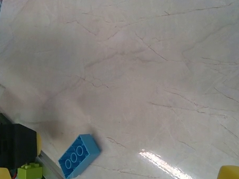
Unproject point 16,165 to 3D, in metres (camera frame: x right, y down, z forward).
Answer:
(-0.133, 0.098, 0.255)

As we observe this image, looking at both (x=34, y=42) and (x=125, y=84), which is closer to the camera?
(x=125, y=84)

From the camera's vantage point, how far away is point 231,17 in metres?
0.192

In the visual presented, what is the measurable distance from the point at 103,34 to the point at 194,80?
14.7 cm

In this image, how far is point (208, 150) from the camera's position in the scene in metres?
0.190

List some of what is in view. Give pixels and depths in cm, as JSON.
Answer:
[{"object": "blue lego", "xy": [79, 155], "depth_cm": 26.8}]

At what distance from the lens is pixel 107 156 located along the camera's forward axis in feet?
0.871

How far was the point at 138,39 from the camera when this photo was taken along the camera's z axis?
0.255 meters

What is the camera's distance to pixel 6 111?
19.02 inches

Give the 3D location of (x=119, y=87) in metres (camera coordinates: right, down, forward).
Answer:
(-0.001, -0.002, 0.266)

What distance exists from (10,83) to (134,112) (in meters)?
0.364

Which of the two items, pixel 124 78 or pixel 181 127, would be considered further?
pixel 124 78

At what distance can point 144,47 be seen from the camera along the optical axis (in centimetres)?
24.9

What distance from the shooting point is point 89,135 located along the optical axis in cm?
28.0

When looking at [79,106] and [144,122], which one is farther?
[79,106]

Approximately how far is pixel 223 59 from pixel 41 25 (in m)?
0.346

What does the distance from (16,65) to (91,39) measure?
25.0cm

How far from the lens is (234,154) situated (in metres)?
0.177
